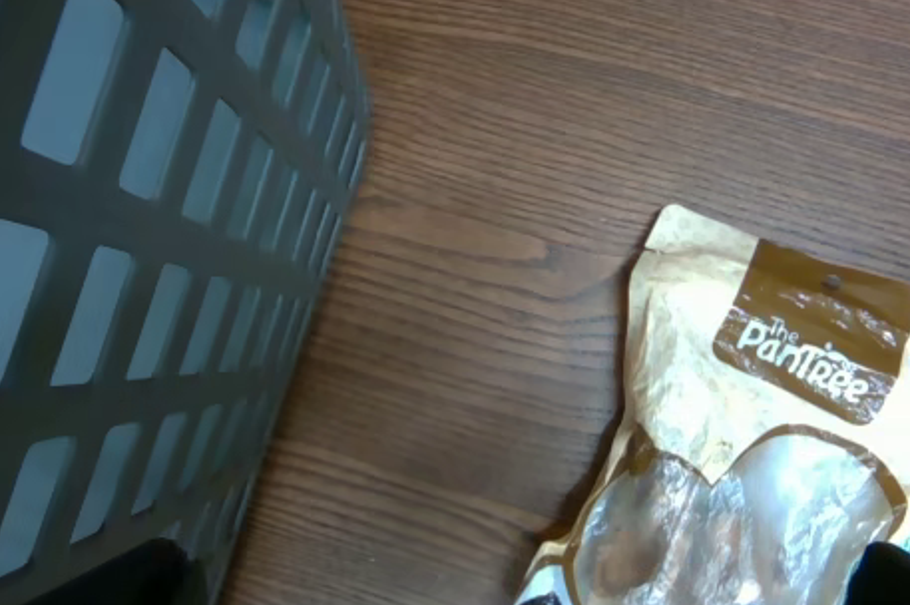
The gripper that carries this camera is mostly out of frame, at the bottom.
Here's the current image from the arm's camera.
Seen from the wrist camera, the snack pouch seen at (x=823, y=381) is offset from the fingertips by 129mm right.
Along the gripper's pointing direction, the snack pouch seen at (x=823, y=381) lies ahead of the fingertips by 157mm.
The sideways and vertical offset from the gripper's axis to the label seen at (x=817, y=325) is 128mm right and 34mm down.
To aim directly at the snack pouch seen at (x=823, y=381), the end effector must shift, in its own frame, down.
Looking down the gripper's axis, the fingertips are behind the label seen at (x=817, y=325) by 169mm.
